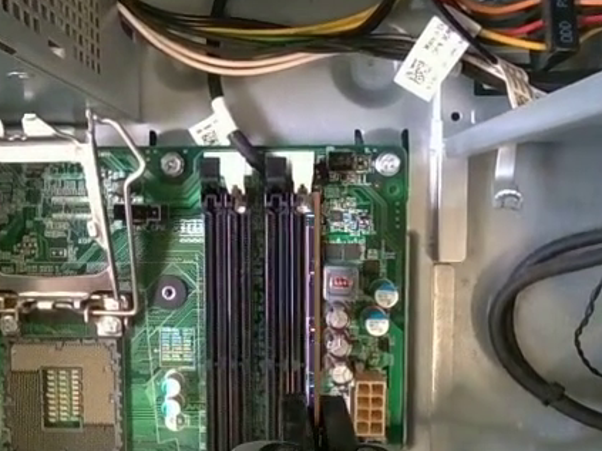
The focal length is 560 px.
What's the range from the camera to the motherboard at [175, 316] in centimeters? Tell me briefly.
Looks like 19.0 centimetres.

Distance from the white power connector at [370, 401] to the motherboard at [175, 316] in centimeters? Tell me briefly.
7.1 centimetres or so.

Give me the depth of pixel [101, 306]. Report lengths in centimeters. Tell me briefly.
Maybe 18.5 centimetres.

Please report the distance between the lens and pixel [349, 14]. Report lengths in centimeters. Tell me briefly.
It's 19.6 centimetres away.

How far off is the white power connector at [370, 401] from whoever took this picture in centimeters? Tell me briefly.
The camera is 18.1 centimetres from the white power connector at [370, 401].

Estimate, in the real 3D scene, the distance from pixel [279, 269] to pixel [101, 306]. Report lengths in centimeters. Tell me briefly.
About 6.1 centimetres.

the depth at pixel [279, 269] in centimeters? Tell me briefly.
That's 18.5 centimetres.

